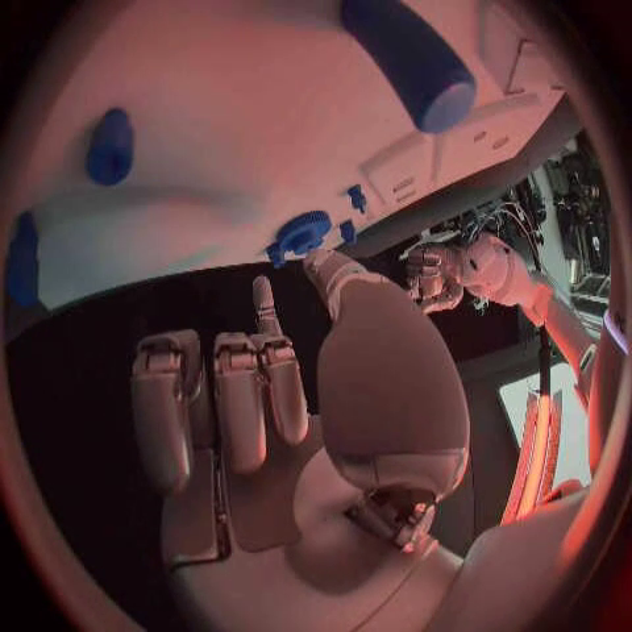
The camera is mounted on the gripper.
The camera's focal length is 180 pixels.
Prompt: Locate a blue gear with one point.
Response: (304, 236)

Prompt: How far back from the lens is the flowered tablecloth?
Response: No flowered tablecloth in view

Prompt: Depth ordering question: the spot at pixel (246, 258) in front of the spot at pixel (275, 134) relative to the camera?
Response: No

